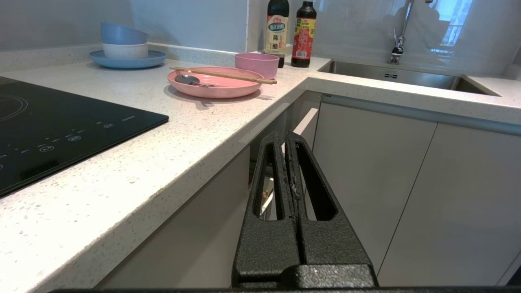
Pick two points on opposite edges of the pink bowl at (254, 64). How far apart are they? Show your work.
True size ~ 10.3 cm
Opposite edges: (235, 62), (277, 67)
Size in pixels = sqrt((277 - 235)**2 + (67 - 62)**2) = 42 px
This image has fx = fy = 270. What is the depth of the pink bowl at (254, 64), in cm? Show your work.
Depth = focal length * true size / size in pixels = 270 * 10.3 / 42 = 66.2 cm
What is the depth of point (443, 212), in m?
0.799
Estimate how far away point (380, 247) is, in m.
0.935
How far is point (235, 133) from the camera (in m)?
0.367
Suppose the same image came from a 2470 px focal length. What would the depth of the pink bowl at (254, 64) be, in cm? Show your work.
Depth = focal length * true size / size in pixels = 2470 * 10.3 / 42 = 605.7 cm
